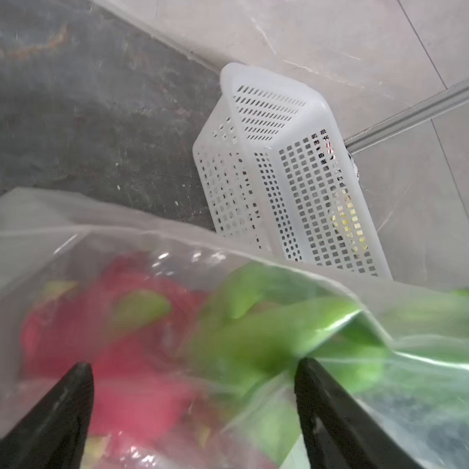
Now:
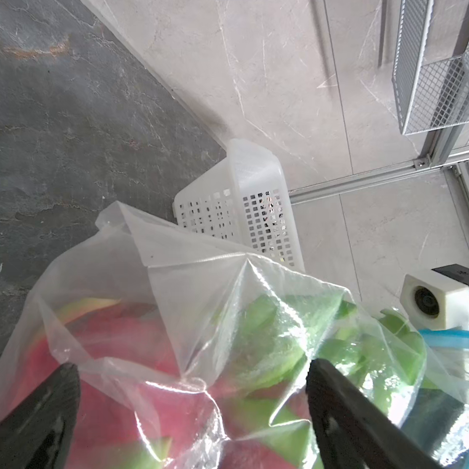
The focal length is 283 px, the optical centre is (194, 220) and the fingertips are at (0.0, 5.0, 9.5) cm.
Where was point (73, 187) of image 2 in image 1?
[84, 158]
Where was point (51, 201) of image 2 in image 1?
[64, 172]
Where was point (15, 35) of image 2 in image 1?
[16, 38]
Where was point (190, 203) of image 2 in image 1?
[210, 161]
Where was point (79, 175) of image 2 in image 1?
[89, 147]
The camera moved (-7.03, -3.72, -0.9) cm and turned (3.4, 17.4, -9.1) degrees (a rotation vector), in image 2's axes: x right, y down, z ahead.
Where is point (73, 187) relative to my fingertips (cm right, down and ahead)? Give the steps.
In image 1: (84, 158)
Lens distortion: small
With the camera's turn undone = (84, 158) rotated by (-3.4, -17.4, 9.1) degrees = (-16, 139)
Shift in x = -16 - 73 = -89 px
Pixels from centre = -16 - 194 = -210 px
Depth = (focal length * move right - pixels from centre * move ahead) / shift = (283 * (-7.03) - (-210) * (-0.9)) / (-89) = (-1989.49 - 189) / (-89) = -2178.49 / (-89) = 24.5 cm
Right of the camera ~ -10.5 cm
Down from the camera ~ -2.7 cm
From the fingertips = (right, down, depth) - fingertips = (-10.5, -2.7, 24.5) - (0.0, 5.0, 9.5) = (-10.5, -7.7, 15.0) cm
Between the fingers? no
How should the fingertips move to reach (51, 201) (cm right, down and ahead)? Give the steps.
In image 1: (64, 172)
Lens distortion: small
With the camera's turn undone = (64, 172) rotated by (-3.4, -17.4, 9.1) degrees = (-48, 149)
Shift in x = -48 - 51 = -99 px
Pixels from centre = -48 - 194 = -242 px
Depth = (focal length * move right - pixels from centre * move ahead) / shift = (283 * (-7.03) - (-242) * (-0.9)) / (-99) = (-1989.49 - 217.8) / (-99) = -2207.29 / (-99) = 22.3 cm
Right of the camera = (x - centre x) * depth / focal length = (51 - 194) * 22.3 / 283 = -11.3 cm
Down from the camera = (y - centre y) * depth / focal length = (201 - 220) * 22.3 / 283 = -1.5 cm
From the fingertips = (right, down, depth) - fingertips = (-11.3, -1.5, 22.3) - (0.0, 5.0, 9.5) = (-11.3, -6.5, 12.8) cm
Between the fingers? no
